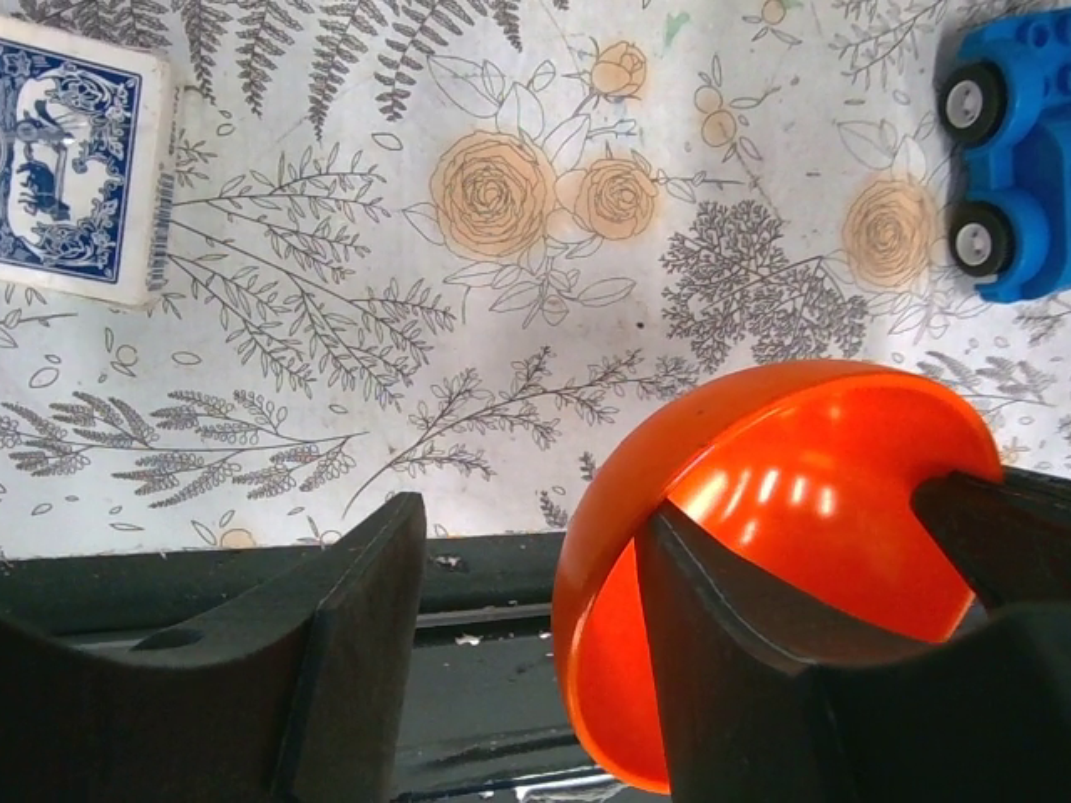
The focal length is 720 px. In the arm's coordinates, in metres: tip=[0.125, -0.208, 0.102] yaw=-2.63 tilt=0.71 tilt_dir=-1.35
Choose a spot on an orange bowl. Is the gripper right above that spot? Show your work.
Orange bowl: at (794, 450)
Going straight down, the gripper lands at: (470, 410)
Offset right in the image ≈ 0.074 m
Offset up in the image ≈ 0.000 m
Image right, in the arm's axes = (cos(yaw), sin(yaw)) = (cos(-2.63), sin(-2.63)) = (-0.872, -0.490)
Image up, in the arm's axes = (-sin(yaw), cos(yaw)) = (0.490, -0.872)
Move = offset right × image right + offset up × image up = 0.074 × (-0.872, -0.490) + 0.000 × (0.490, -0.872) = (-0.065, -0.036) m
Target = tip + move = (0.125, -0.208) + (-0.065, -0.036) = (0.060, -0.244) m
Length of the move = √((-0.065)² + (-0.036)²) = 0.074 m
Lined up (within 0.02 m)? 0.074 ≥ 0.02, so no
